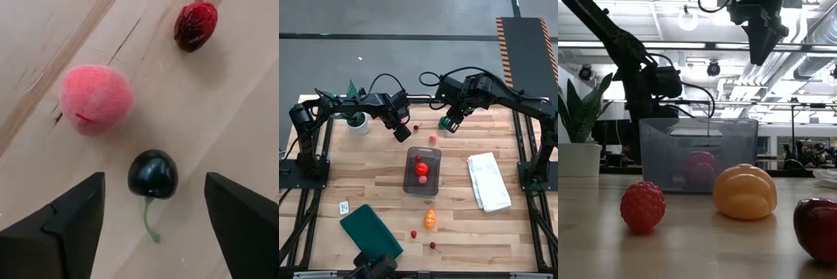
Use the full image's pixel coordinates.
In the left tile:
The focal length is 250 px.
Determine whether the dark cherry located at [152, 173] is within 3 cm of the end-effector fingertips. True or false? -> true
